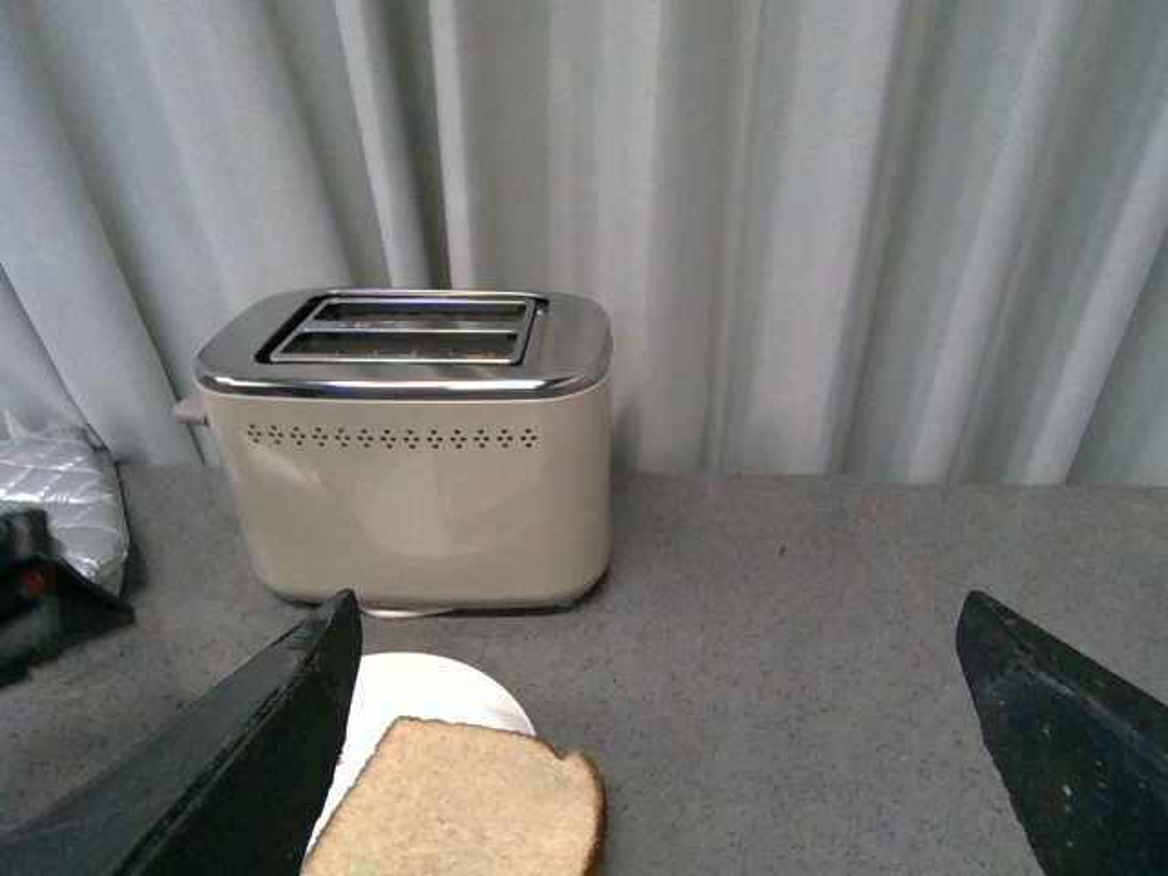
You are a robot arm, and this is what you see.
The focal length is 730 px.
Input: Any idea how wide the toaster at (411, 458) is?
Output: 234 millimeters.
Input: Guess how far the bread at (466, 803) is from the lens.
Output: 356 millimeters.
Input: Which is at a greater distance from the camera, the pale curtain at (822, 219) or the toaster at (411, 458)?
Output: The pale curtain.
